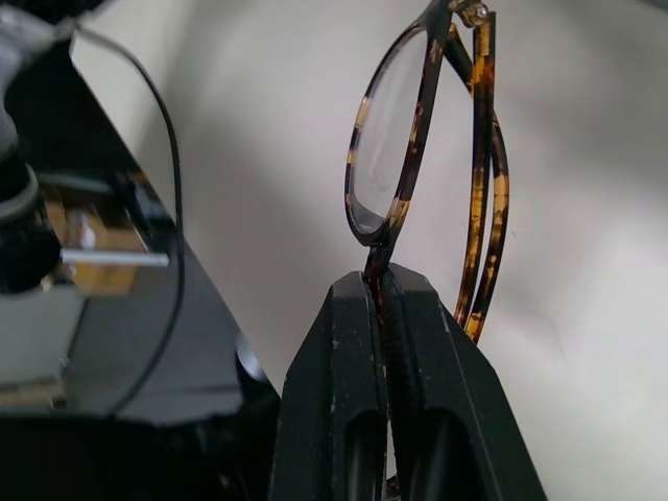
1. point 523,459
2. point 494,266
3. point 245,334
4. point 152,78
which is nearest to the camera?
point 523,459

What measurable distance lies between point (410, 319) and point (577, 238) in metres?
0.113

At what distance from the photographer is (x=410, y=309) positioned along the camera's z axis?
2.85 inches

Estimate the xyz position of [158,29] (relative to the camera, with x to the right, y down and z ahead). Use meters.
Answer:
(-0.159, -0.206, 0.380)

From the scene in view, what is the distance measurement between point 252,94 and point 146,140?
0.503ft

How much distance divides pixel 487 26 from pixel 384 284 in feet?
0.204

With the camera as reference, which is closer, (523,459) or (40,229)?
(523,459)

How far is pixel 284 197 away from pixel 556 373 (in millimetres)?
175

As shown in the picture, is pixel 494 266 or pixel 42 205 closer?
pixel 494 266

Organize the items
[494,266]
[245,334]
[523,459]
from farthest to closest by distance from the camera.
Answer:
[245,334], [494,266], [523,459]

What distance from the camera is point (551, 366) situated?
15.3cm

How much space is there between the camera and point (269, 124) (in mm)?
275

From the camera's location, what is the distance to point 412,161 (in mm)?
87

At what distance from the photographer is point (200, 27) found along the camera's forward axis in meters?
0.335

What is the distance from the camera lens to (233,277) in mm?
288

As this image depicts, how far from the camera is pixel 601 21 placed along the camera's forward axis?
0.151m

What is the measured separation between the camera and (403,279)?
8.2 centimetres

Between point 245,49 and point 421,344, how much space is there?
29.0cm

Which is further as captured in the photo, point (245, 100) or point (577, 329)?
point (245, 100)

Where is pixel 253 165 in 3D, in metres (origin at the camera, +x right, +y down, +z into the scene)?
(-0.052, -0.058, 0.283)

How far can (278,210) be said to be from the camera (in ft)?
0.863

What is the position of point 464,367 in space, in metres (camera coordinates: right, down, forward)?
(0.021, 0.018, 0.064)

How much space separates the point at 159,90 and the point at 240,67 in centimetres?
11.9
